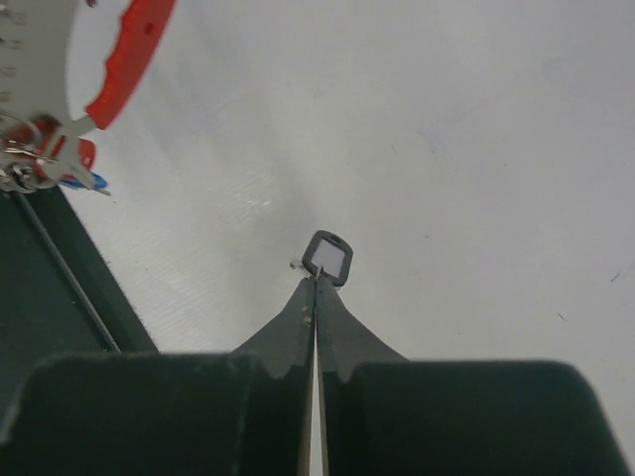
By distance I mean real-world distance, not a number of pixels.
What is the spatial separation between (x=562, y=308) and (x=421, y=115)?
233mm

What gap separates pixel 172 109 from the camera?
32.3 cm

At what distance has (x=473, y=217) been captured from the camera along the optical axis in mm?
359

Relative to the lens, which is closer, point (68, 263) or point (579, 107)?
point (68, 263)

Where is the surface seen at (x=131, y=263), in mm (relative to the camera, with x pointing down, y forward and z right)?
(17, 326, -159)

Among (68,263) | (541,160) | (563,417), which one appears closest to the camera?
(563,417)

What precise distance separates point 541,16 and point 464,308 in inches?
11.09

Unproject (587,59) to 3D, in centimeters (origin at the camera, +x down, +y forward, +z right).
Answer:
(-17.5, 36.4, 25.6)

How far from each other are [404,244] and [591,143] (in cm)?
21.0

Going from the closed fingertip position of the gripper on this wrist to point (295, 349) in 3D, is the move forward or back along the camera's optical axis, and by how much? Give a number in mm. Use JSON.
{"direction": "back", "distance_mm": 67}

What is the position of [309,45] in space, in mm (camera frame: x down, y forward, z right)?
(-172, 333, -8)

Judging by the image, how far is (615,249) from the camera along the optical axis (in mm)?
379

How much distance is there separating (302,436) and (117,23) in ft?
1.208

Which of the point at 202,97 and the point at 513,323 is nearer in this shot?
the point at 202,97

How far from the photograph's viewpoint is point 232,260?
336 millimetres

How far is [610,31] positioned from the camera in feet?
1.200

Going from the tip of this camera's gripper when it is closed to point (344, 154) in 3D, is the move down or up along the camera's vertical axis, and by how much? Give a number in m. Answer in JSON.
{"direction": "up", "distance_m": 0.096}

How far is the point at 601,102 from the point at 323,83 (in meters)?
0.270

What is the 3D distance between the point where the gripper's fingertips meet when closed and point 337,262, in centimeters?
2.4

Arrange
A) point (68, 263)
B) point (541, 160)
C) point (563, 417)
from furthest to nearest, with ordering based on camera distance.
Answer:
point (541, 160)
point (68, 263)
point (563, 417)

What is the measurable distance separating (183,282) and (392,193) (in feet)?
0.654

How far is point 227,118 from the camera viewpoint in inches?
12.93

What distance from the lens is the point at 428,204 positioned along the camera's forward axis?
0.353 meters

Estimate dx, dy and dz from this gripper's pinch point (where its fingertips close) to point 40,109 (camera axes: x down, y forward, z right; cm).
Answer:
(-7.6, 1.7, -12.0)

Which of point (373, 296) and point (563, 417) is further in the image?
point (373, 296)

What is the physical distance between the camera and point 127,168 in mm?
321

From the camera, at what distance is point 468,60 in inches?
13.78
